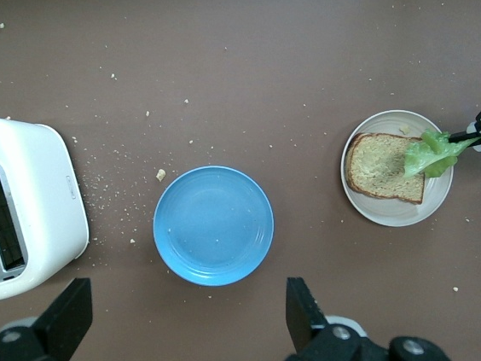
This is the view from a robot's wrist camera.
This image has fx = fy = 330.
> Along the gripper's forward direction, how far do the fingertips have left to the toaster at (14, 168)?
23.1 centimetres
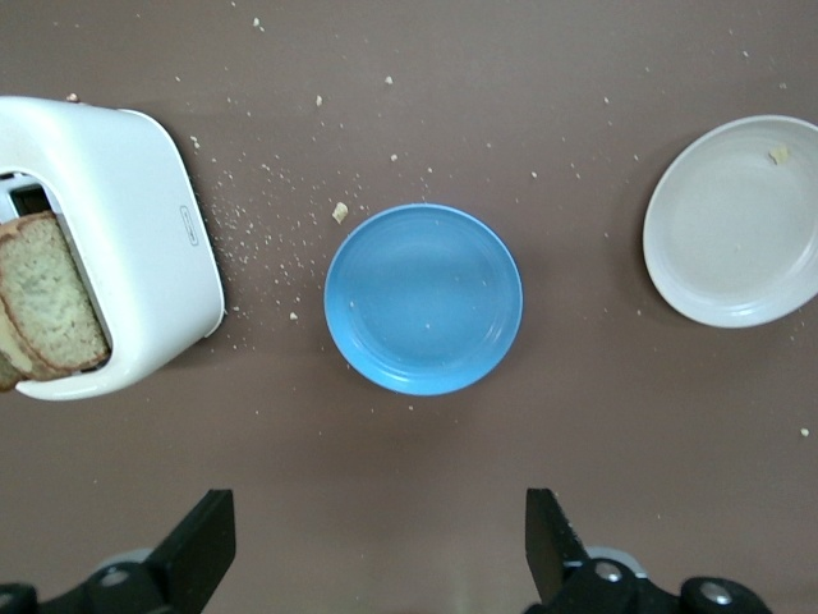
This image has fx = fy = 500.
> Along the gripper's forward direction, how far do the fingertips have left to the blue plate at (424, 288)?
35.2 centimetres
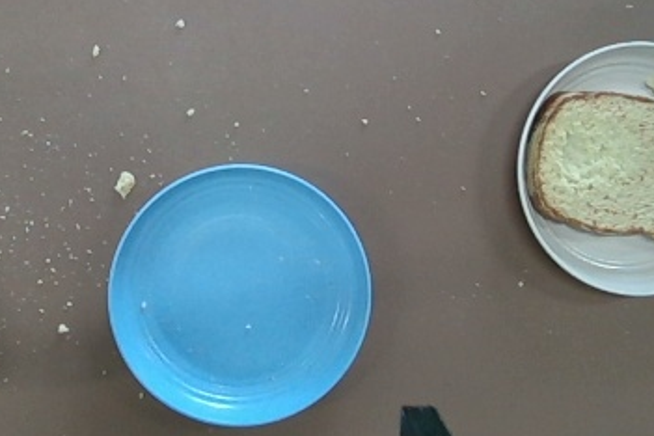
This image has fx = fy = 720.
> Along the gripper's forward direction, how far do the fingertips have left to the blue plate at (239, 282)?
39.1 centimetres
